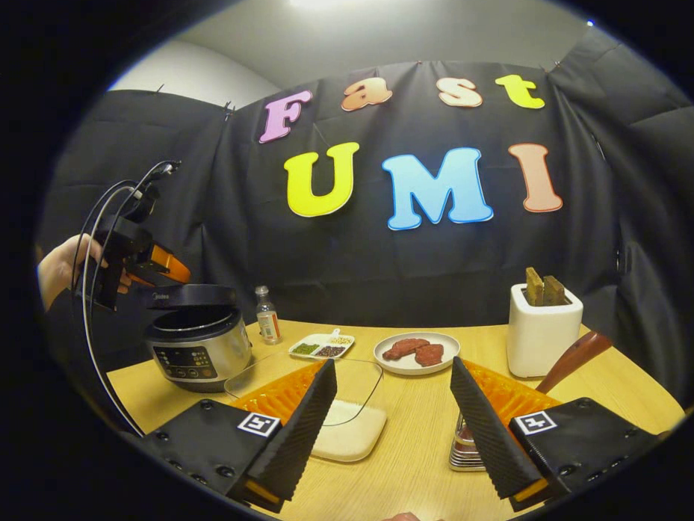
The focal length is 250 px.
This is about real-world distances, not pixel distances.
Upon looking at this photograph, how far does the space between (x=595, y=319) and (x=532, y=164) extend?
0.665 meters

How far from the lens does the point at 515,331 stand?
31.4 cm

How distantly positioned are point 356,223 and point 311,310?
391 mm

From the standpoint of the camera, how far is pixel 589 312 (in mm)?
470

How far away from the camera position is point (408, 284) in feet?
2.416

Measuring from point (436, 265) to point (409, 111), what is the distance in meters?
0.674

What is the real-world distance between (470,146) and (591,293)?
0.727 meters

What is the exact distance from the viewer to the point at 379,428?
0.806 ft

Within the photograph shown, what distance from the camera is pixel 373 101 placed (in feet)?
2.519

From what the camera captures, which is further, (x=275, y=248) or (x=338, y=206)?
(x=275, y=248)

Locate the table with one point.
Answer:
[406,468]

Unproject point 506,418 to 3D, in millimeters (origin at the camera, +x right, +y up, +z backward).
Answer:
(57, -72, -58)

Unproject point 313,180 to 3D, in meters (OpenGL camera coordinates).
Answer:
(-0.134, 0.330, -0.837)

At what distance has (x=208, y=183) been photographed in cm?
103.5

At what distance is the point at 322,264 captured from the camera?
83.8 cm

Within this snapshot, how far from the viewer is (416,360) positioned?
45.1cm

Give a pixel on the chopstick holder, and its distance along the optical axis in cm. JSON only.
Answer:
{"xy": [543, 329], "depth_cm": 26.1}

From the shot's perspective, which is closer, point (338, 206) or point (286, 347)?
point (286, 347)

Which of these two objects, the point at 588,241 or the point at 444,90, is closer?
the point at 588,241
